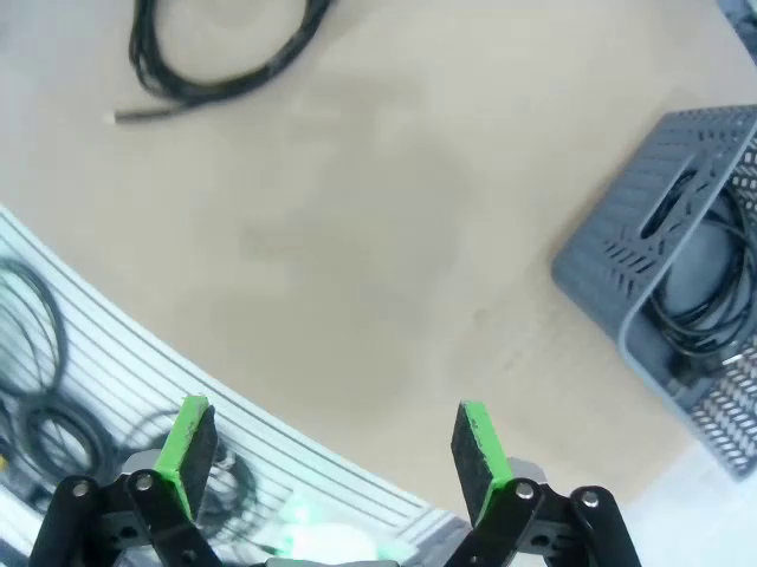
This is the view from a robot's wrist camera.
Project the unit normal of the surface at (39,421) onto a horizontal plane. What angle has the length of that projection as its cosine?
87°
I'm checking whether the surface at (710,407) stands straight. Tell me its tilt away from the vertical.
4°
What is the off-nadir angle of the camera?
18°
